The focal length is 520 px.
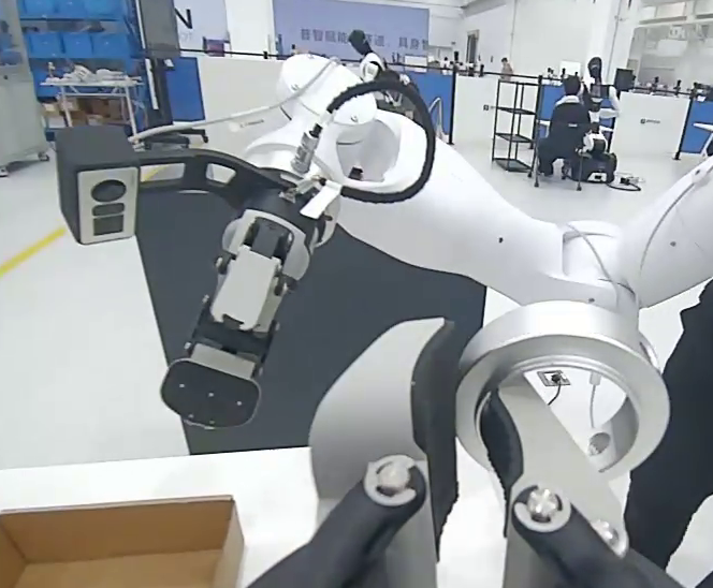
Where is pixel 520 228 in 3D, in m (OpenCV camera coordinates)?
(0.152, -0.064, 0.477)

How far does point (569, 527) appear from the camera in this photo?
74 millimetres

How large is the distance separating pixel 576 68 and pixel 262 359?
7.021 meters

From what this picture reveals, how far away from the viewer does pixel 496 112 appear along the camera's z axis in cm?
597.8

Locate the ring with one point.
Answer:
(561, 403)

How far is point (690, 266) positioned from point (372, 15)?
279.46 inches

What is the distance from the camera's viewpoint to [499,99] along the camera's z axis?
20.002 ft

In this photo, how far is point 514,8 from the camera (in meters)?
6.434

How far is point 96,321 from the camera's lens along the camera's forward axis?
275.6 centimetres

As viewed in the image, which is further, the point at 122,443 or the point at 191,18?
the point at 191,18

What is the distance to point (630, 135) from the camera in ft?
19.666

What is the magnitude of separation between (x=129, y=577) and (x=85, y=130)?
1.316 feet

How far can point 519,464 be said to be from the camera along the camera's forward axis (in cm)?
9.6

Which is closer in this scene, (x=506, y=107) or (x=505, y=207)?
(x=505, y=207)

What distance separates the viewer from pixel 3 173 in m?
5.464

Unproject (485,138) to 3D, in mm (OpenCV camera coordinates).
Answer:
(1510, -1825, 6147)

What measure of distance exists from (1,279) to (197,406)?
3387mm
